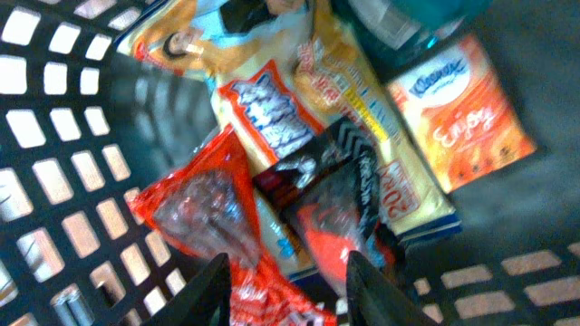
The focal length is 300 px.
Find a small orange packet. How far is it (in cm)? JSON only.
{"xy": [456, 109], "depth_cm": 16.2}
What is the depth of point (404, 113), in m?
0.17
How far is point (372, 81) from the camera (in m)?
0.16
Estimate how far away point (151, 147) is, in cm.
22.7
